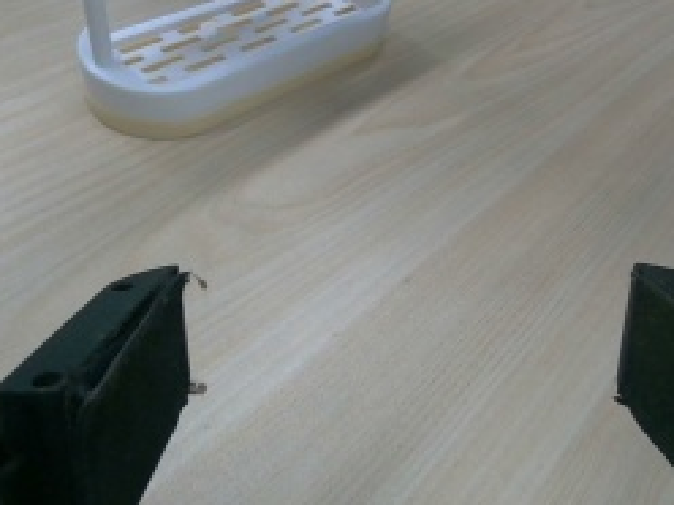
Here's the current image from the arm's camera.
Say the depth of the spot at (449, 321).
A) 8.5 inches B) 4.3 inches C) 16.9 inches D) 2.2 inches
A) 8.5 inches

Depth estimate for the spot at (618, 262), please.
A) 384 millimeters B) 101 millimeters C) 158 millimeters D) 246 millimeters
D) 246 millimeters

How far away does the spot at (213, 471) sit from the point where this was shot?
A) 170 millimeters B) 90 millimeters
A) 170 millimeters

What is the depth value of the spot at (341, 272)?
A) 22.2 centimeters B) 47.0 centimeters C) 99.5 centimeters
A) 22.2 centimeters

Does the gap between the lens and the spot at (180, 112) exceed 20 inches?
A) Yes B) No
B) No

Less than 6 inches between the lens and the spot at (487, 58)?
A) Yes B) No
B) No

